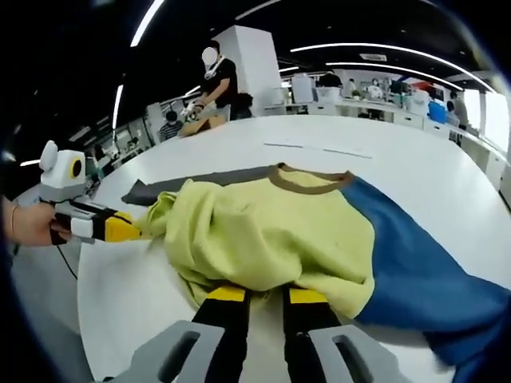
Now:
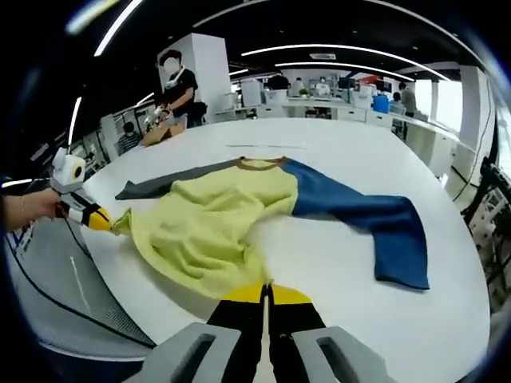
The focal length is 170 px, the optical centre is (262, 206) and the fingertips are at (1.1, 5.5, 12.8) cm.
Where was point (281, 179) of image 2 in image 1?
[344, 218]
